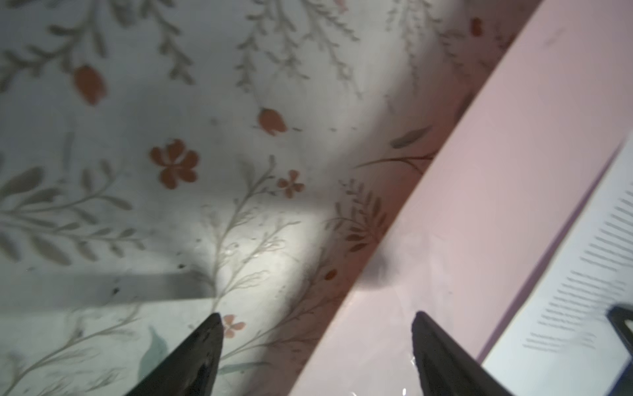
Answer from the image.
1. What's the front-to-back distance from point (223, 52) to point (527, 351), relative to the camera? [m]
0.106
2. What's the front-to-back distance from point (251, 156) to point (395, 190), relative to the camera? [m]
0.030
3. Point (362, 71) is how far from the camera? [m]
0.097
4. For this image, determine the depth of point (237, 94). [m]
0.084
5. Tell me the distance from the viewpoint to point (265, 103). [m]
0.088
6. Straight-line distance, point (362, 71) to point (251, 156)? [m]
0.059
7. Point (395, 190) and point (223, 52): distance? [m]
0.098
